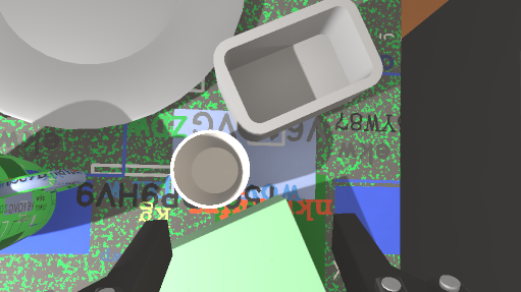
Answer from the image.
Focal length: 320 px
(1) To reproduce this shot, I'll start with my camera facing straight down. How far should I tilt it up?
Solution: ~7°
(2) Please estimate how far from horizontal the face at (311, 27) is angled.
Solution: ~90°
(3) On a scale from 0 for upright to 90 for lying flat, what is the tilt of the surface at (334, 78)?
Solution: ~90°
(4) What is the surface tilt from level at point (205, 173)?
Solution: ~0°
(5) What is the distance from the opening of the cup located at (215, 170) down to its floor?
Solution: ~0.05 m
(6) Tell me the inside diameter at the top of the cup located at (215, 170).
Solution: ~0.05 m
